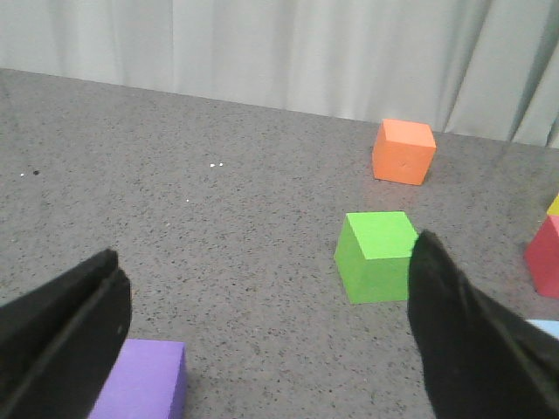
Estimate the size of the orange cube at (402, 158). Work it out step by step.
Actual span ≈ 8.3 cm
Endpoints: (398, 182), (409, 121)
Apparent span = √((409 - 398)² + (182 - 121)²) = 62 px
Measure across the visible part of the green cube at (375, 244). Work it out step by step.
Actual span ≈ 8.4 cm
Endpoints: (375, 212), (377, 301)
Apparent span = √((377 - 375)² + (301 - 212)²) = 89 px
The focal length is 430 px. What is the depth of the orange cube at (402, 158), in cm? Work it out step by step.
Depth = focal length × actual span / apparent span = 430 × 8.3 / 62 = 57.6 cm
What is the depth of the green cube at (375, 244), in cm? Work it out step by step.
Depth = focal length × actual span / apparent span = 430 × 8.4 / 89 = 40.6 cm
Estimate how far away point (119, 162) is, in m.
0.540
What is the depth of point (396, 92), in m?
0.668
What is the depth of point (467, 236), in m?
0.498
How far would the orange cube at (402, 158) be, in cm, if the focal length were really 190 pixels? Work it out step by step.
Depth = focal length × actual span / apparent span = 190 × 8.3 / 62 = 25.4 cm
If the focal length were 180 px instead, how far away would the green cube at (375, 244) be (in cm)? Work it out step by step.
Depth = focal length × actual span / apparent span = 180 × 8.4 / 89 = 17.0 cm
